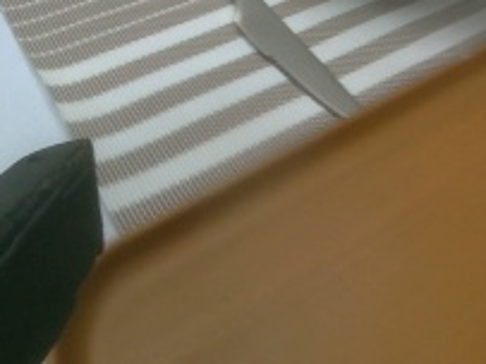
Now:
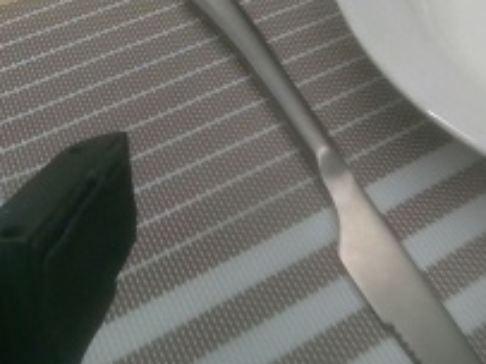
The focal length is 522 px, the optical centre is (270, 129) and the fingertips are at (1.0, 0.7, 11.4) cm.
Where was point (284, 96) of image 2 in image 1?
out of view
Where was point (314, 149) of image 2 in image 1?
out of view
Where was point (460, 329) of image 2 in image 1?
[321, 60]
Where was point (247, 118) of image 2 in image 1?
out of view
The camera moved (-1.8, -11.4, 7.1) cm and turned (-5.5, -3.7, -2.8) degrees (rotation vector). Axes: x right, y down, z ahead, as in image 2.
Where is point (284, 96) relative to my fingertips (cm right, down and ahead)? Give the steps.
In image 1: out of view, so can't triangulate
Depth ~ 20.1 cm
Right of the camera = (x - centre x) * depth / focal length = (284 - 270) * 20.1 / 522 = 0.5 cm
Down from the camera = (y - centre y) * depth / focal length = (96 - 129) * 20.1 / 522 = -1.3 cm
Offset = (right, down, depth) - fingertips = (0.5, -1.3, 20.1) - (1.0, 0.7, 11.4) = (-0.5, -2.0, 8.7) cm
Is that point where the fingertips would close? no
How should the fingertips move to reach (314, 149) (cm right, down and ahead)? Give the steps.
In image 1: out of view, so can't triangulate
Depth ~ 19.0 cm
Right of the camera = (x - centre x) * depth / focal length = (314 - 270) * 19.0 / 522 = 1.6 cm
Down from the camera = (y - centre y) * depth / focal length = (149 - 129) * 19.0 / 522 = 0.7 cm
Offset = (right, down, depth) - fingertips = (1.6, 0.7, 19.0) - (1.0, 0.7, 11.4) = (0.6, 0.0, 7.6) cm
Is that point where the fingertips would close? no
